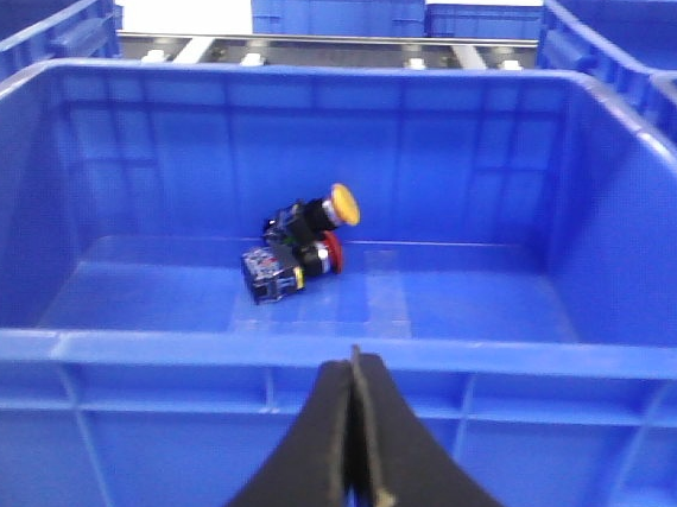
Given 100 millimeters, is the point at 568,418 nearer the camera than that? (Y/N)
N
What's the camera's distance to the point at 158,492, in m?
Approximately 0.244 meters
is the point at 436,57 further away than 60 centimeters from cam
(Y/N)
Y
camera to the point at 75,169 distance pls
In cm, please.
Approximately 48.3 centimeters
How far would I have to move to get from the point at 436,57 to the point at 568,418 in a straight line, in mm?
Approximately 967 millimeters
